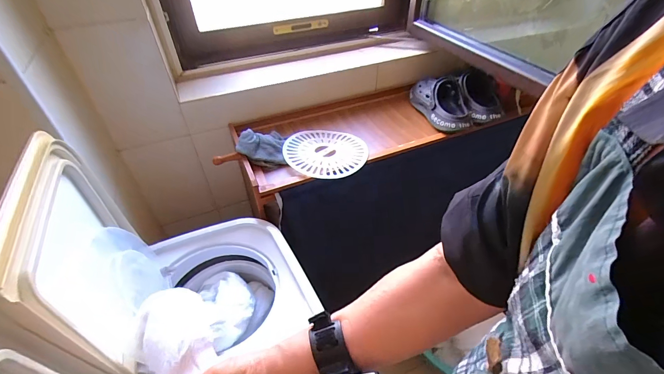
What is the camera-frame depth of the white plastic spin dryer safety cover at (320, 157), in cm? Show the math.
Opposite edges: (282, 152), (369, 152)
Real size across the view: about 23.5 cm
Apparent size = 369 - 282 = 87 px
Focal length: about 320 px
Distance from the camera = focal length * real size / apparent size = 320 * 23.5 / 87 = 86.4 cm
